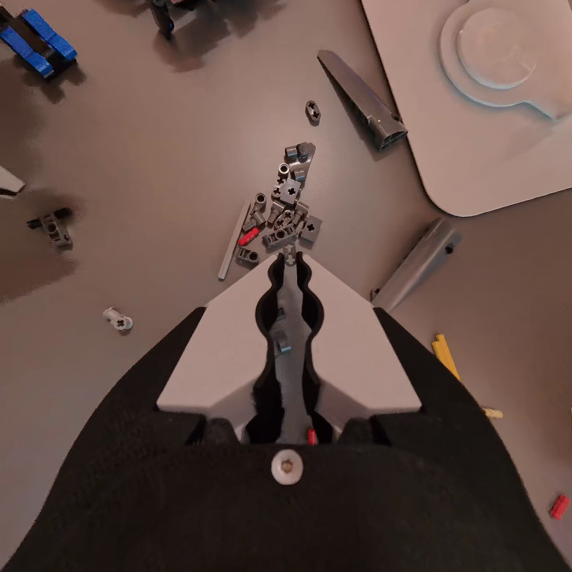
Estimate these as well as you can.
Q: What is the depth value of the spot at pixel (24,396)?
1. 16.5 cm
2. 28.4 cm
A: 1
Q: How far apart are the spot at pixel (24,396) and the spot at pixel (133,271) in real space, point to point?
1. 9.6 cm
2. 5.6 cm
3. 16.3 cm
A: 1
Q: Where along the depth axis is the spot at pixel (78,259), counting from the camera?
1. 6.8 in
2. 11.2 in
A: 1
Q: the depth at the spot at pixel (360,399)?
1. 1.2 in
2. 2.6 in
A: 2
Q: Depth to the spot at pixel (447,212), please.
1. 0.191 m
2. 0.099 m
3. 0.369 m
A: 1
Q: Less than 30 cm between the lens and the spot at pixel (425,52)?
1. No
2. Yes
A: 2
